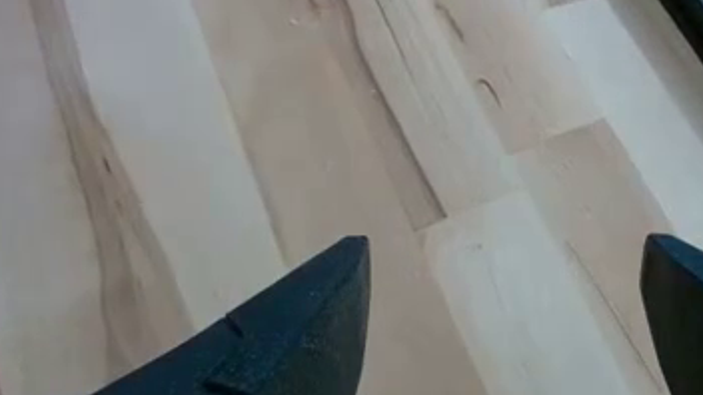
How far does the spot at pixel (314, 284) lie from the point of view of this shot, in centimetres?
9 centimetres.
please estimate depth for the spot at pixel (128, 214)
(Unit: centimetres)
23 centimetres.
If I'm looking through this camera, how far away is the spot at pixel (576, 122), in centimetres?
24 centimetres.
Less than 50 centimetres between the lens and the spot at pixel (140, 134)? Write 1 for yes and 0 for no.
1
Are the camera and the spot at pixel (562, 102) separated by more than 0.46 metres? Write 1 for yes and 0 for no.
0
